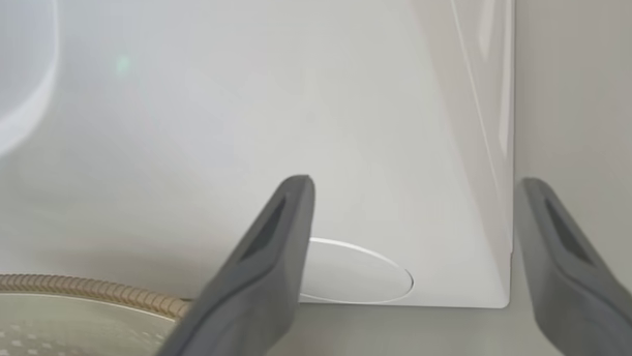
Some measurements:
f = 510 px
Estimate the distance that separates point (13, 118) and point (434, 136). I need it in cm. -> 22.1 cm
Estimate the distance that separates point (31, 16) and point (384, 18). I need it in cm. -> 15.1 cm
Estimate the distance that separates point (178, 196) and point (518, 28). I need it in cm. -> 43.4 cm
